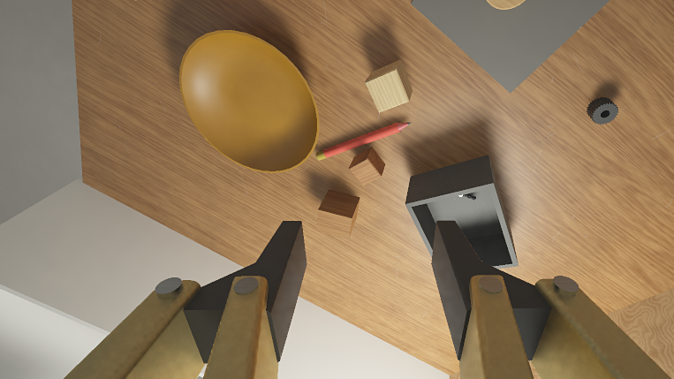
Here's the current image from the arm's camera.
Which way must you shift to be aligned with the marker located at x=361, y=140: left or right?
left
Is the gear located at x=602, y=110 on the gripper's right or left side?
right
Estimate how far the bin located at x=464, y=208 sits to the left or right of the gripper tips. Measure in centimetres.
14.3 to the right
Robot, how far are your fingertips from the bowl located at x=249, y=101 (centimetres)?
40.9
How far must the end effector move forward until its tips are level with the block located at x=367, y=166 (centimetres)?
31.9
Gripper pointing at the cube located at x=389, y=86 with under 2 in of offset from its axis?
Yes
